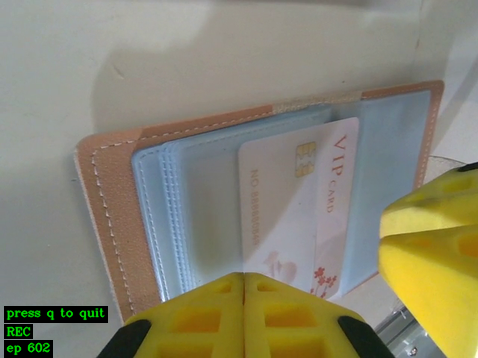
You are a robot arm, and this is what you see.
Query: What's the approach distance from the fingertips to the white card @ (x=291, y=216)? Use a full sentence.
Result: Along the tool axis, the white card @ (x=291, y=216) sits beyond the tool tip by 0.8 inches.
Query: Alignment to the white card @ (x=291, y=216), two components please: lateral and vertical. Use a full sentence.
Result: Centering the claw on the white card @ (x=291, y=216) means moving it 0.7 inches right and 0.5 inches up.
